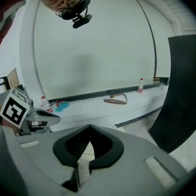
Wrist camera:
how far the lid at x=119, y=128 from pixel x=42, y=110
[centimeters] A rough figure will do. I get 43 centimeters.
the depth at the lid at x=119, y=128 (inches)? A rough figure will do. That's 14 inches.
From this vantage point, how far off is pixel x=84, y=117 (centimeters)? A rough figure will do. Roughly 56 centimeters from the viewpoint.
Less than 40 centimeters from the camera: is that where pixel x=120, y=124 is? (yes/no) No.
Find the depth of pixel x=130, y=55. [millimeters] Somewhere near 567 millimeters.
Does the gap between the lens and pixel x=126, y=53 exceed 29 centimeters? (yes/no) Yes.
